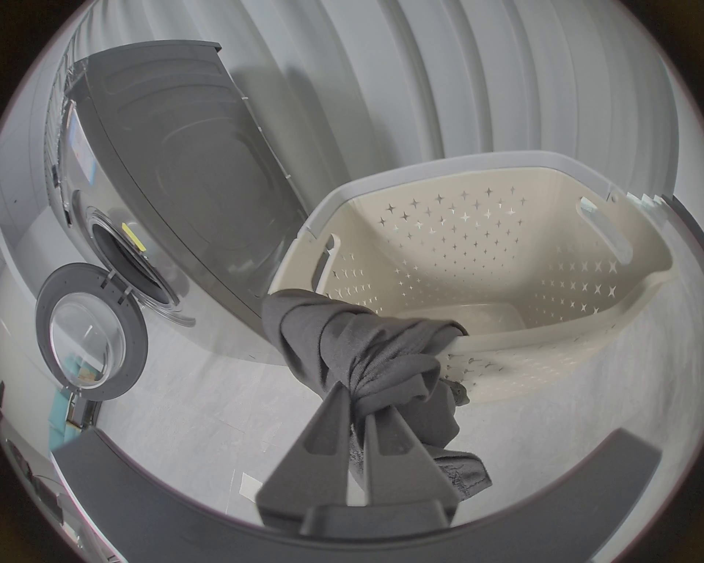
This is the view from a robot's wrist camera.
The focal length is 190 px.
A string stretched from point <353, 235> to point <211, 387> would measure 758 mm.
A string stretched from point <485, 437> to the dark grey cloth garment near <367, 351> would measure 381 mm.
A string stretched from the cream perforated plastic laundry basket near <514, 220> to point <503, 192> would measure 52 mm.
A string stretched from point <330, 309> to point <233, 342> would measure 471 mm.
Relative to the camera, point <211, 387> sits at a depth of 561 mm.
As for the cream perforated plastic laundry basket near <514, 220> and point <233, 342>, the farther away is point <233, 342>.
